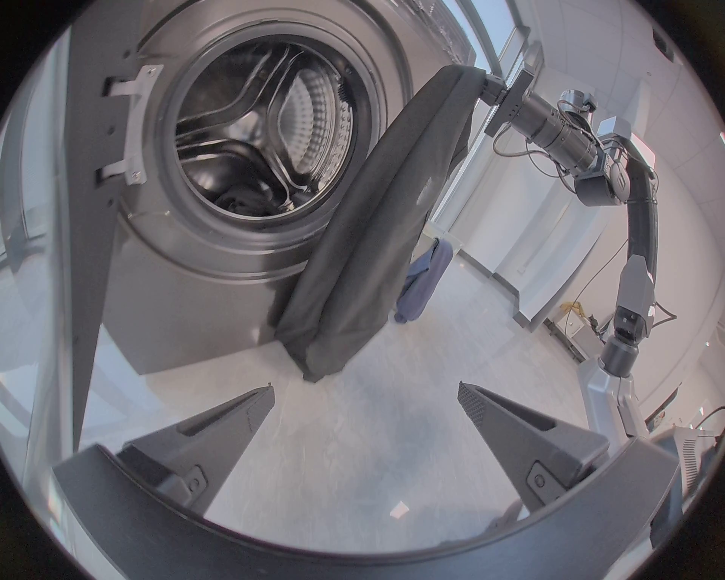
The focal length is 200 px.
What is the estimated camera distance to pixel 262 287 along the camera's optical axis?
13.59 inches

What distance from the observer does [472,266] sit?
87.24 inches

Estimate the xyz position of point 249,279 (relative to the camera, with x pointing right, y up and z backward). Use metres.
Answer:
(-0.197, 0.018, -0.314)

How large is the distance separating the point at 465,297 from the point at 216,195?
152.7 centimetres

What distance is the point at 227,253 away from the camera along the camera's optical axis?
10.31 inches

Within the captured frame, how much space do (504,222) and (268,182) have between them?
234.5cm

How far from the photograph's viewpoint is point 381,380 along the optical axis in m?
0.552

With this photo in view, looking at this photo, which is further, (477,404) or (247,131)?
(247,131)

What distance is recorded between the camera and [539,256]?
186.0cm

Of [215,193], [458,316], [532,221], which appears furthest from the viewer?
[532,221]

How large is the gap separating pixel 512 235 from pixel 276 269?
245.9 cm

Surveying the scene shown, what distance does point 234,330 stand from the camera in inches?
14.38

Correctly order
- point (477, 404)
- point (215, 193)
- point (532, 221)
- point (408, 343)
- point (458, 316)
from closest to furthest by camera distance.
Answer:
point (477, 404) < point (215, 193) < point (408, 343) < point (458, 316) < point (532, 221)

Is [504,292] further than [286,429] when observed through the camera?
Yes

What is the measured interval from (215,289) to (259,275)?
8.0 centimetres

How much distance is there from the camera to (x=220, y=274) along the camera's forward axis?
0.892 ft

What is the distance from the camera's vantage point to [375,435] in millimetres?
412

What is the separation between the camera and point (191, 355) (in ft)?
1.055

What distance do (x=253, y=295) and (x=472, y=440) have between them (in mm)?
739

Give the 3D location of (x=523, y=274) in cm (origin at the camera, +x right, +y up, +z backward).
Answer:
(205.0, 19.1, -204.5)

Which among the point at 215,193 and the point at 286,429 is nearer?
the point at 286,429

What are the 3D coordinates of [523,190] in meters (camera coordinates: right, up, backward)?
(1.758, 1.075, -1.607)

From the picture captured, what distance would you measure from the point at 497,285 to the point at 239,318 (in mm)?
2704
